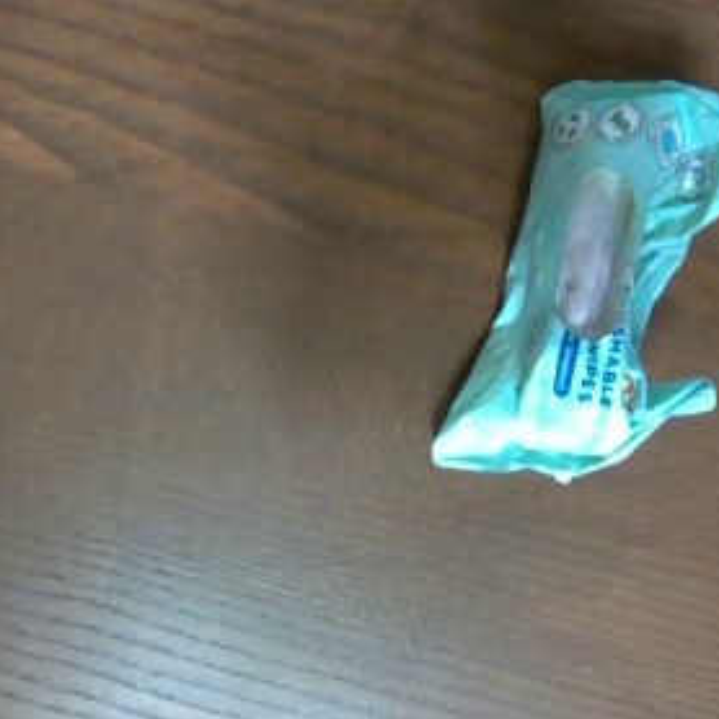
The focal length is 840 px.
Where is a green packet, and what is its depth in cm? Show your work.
Position in the image: (655, 153)
Edge pixels: (557, 476), (682, 87)
Size in the image = sqrt((682 - 557)^2 + (476 - 87)^2) = 409 px
Real size: about 11.0 cm
Distance = focal length * real size / size in the image = 840 * 11.0 / 409 = 22.6 cm
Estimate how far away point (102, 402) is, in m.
0.270
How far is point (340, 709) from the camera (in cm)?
27.4
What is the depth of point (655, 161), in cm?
22.3
